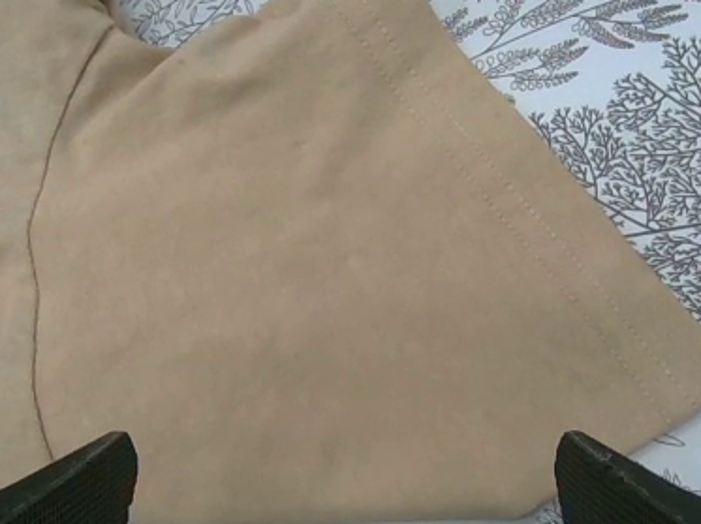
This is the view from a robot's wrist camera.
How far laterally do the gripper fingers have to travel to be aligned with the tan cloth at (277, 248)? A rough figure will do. left by 2 cm
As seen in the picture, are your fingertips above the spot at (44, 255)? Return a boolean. false
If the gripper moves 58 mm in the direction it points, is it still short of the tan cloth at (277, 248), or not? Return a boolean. true
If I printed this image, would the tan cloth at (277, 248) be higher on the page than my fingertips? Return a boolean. true
